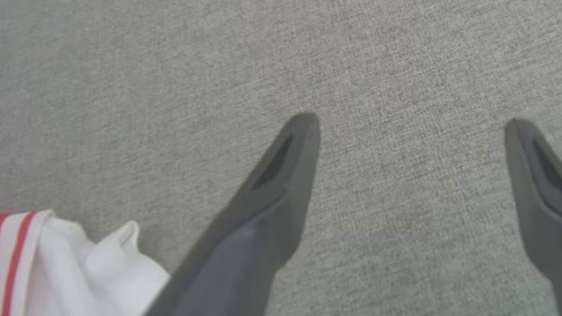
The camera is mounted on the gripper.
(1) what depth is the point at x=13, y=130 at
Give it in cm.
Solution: 22.9 cm
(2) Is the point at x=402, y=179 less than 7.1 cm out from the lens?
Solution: no
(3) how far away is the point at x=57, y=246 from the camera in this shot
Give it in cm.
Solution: 17.3 cm
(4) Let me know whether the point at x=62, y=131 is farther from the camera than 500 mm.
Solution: no
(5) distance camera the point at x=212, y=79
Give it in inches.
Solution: 7.4 in
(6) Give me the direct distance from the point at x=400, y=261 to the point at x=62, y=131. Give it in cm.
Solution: 15.0 cm
